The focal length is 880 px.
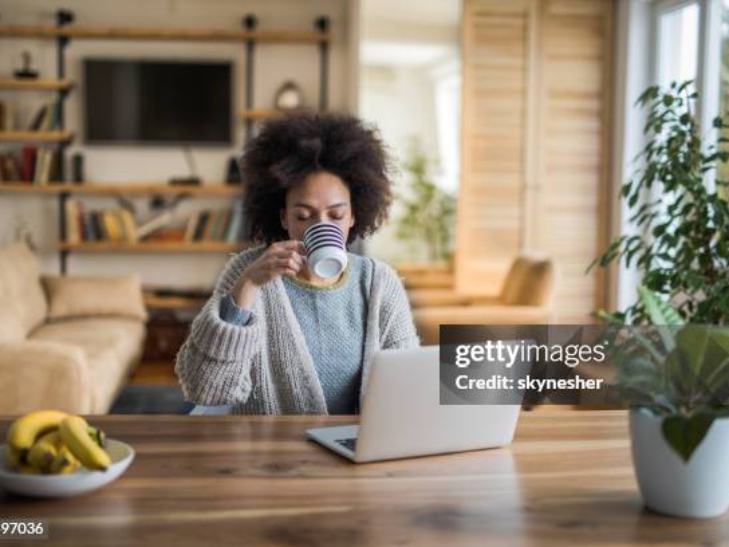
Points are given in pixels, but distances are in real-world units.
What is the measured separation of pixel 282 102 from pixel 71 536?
4.97 m

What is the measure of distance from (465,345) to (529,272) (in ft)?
10.7

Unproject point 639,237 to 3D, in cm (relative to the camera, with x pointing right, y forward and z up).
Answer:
(105, 335, 13)

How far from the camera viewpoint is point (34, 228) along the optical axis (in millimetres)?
5894

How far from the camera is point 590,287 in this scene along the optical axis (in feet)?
17.8

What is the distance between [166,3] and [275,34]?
0.77 m

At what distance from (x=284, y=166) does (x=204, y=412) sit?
0.59 meters

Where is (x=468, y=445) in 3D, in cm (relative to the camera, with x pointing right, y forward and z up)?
(17, 145, -28)

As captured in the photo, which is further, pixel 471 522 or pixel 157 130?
pixel 157 130

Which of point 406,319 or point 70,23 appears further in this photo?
point 70,23

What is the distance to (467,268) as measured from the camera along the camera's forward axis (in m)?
5.35

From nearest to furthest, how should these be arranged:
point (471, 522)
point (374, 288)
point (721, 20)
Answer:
1. point (471, 522)
2. point (374, 288)
3. point (721, 20)

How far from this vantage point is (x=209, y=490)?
1.24 meters

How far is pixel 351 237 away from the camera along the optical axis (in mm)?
2328

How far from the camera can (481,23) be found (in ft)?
17.1

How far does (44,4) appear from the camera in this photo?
574cm

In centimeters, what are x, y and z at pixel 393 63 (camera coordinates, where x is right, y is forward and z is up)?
(20, 610, 145)

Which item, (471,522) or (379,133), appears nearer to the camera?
(471,522)

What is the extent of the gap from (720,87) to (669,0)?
766mm

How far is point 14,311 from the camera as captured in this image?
431 cm

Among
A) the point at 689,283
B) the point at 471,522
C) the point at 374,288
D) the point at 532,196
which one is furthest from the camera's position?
the point at 532,196

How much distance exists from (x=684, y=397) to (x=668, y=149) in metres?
2.31

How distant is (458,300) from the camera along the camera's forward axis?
17.0 feet
